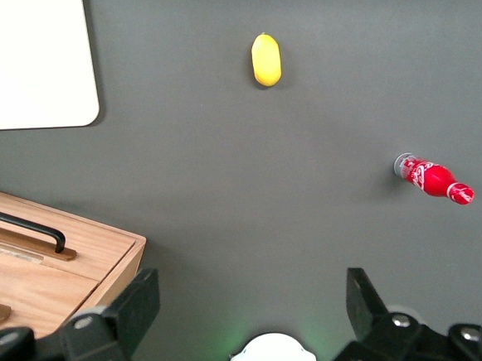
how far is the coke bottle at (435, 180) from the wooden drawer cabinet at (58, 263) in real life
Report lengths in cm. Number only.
58.1
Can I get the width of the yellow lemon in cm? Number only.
4.9
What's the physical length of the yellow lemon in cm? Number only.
8.7
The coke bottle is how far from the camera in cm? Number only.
49.2
